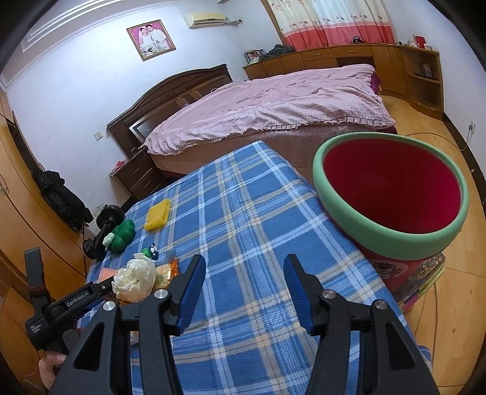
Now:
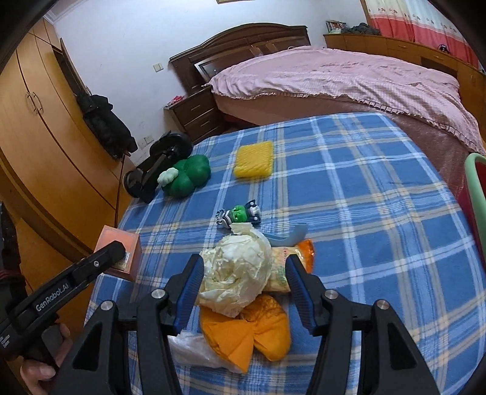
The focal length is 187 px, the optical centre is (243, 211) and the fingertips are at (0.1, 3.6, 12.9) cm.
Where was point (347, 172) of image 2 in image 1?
[211, 206]
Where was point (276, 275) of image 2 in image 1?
[161, 280]
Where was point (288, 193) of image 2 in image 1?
[173, 233]
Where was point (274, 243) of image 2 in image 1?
[158, 265]
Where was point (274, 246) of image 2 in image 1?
[158, 266]
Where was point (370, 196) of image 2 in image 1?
[223, 218]
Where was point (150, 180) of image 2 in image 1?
[99, 244]
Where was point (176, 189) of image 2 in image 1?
[115, 247]
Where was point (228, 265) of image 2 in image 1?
[132, 272]
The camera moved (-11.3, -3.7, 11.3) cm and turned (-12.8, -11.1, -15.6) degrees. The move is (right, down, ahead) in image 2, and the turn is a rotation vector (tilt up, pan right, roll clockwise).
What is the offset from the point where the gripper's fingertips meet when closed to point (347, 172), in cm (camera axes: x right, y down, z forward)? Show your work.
Same point in image 1: (211, 206)
Lens distortion: too large to triangulate
Estimated depth ≈ 20.8 cm
Right of the camera ≈ 13.1 cm
Down from the camera ≈ -4.9 cm
From the fingertips = (right, down, depth) - fingertips = (13.1, -4.9, 20.8) - (0.1, 3.6, 12.9) = (13.0, -8.5, 7.9) cm
Would closing now pinch that exact spot? no
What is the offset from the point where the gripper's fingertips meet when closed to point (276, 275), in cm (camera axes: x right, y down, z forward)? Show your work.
Same point in image 1: (161, 280)
Lens distortion: too large to triangulate
Estimated depth ≈ 13.8 cm
Right of the camera ≈ 2.6 cm
Down from the camera ≈ 5.0 cm
From the fingertips = (right, down, depth) - fingertips = (2.6, 5.0, 13.8) - (0.1, 3.6, 12.9) = (2.5, 1.4, 0.9) cm
Would closing now pinch that exact spot? maybe
